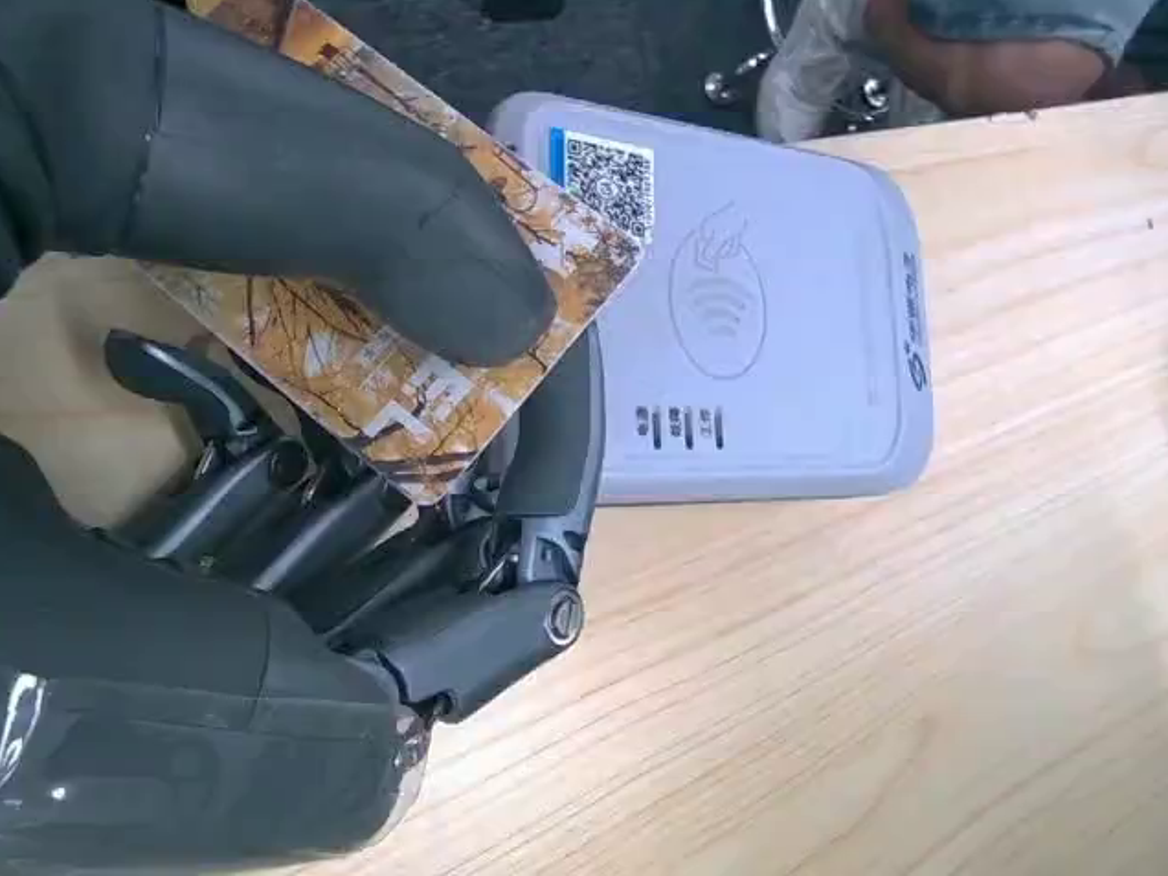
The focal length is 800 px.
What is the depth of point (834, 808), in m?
0.22
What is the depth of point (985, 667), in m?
0.24
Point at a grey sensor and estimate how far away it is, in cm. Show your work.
Pixel: (772, 307)
Opposite edges: (706, 129), (720, 499)
Apparent span = √((720 - 706)² + (499 - 129)²) = 370 px
Real span ≈ 8.2 cm
Depth = focal length × real span / apparent span = 800 × 8.2 / 370 = 17.7 cm
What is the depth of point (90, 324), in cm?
14.7
